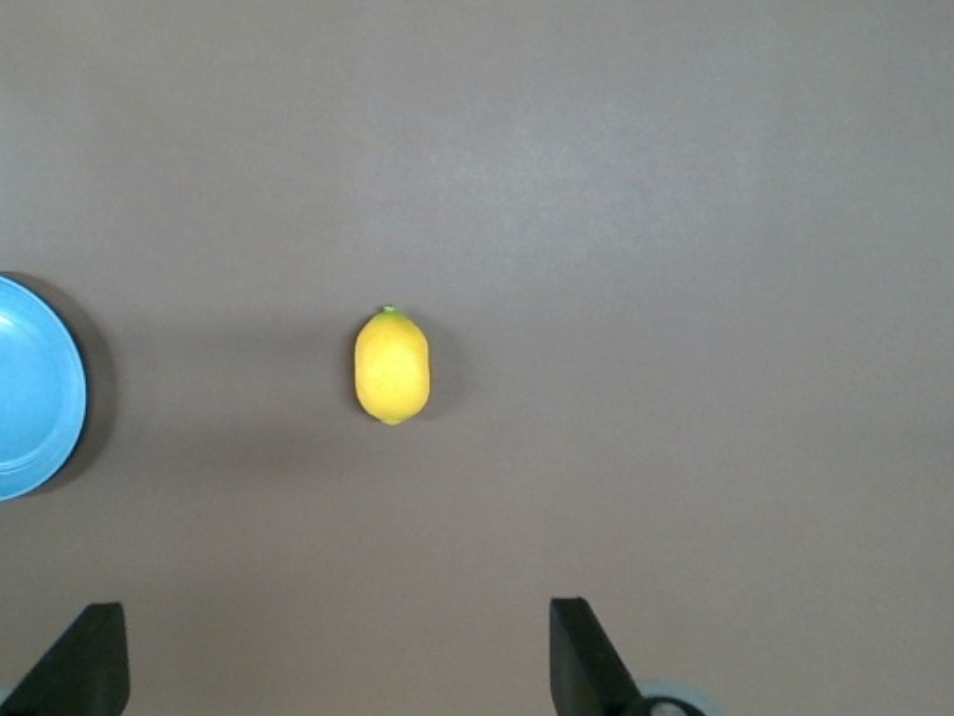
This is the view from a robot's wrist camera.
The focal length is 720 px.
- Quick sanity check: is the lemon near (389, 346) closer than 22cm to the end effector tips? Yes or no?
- No
